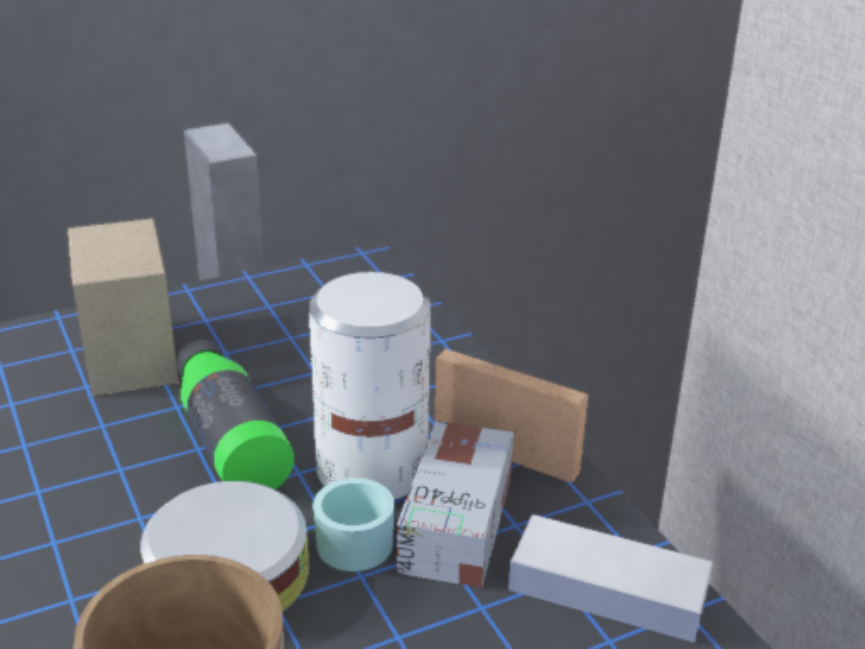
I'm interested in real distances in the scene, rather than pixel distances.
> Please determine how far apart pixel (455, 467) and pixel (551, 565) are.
~80 mm
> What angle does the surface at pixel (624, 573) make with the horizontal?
~0 deg
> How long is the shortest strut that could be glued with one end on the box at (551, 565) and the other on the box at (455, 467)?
~14 mm
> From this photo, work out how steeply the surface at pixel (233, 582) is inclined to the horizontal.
~89 deg
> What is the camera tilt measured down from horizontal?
~32 deg
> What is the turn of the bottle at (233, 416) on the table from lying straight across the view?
~64 deg
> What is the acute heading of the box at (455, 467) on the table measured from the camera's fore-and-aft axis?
~12 deg
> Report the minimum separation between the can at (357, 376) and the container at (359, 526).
~8 mm
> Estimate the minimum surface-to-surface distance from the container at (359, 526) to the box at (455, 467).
~7 mm
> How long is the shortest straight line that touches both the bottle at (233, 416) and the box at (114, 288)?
~10 mm
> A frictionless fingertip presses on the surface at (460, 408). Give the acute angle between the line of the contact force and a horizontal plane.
~0 deg
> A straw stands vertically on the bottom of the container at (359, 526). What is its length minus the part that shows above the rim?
~22 mm
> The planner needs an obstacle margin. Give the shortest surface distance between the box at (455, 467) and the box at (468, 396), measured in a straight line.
~15 mm
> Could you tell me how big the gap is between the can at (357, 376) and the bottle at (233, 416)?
~14 mm
